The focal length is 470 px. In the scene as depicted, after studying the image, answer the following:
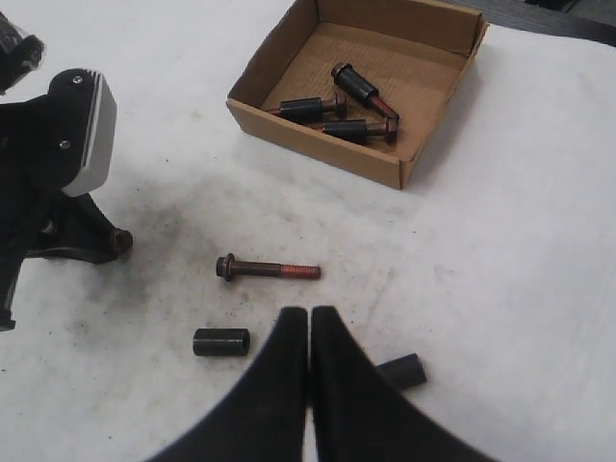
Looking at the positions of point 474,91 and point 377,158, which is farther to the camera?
point 474,91

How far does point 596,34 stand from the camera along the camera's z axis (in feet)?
1.30

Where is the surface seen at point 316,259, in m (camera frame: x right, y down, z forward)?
(0.005, 0.037, 0.344)

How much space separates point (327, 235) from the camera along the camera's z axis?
35.1 centimetres

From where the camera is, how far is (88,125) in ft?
0.79

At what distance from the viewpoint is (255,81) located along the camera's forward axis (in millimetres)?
404

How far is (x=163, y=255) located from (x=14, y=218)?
0.422 feet

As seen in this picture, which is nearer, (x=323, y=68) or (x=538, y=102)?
(x=538, y=102)

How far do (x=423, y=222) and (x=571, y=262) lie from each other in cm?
9.7

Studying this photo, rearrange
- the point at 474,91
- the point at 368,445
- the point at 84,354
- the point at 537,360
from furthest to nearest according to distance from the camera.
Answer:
the point at 474,91 > the point at 84,354 > the point at 537,360 > the point at 368,445

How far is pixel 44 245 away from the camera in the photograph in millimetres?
302

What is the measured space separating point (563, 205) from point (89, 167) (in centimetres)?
30.4

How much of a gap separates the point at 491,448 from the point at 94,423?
0.25 metres

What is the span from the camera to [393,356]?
30.3 cm

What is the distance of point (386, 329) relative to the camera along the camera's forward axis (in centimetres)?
31.2

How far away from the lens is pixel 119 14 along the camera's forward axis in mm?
513

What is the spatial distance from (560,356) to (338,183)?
18.9 cm

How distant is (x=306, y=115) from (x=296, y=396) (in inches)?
13.07

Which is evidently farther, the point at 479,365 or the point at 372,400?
the point at 479,365

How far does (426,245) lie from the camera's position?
335 mm

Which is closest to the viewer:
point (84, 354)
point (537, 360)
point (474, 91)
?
point (537, 360)

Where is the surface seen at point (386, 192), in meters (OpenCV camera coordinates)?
(0.059, -0.013, 0.360)

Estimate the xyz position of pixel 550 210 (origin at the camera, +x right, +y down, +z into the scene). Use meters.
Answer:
(0.169, 0.001, 0.332)
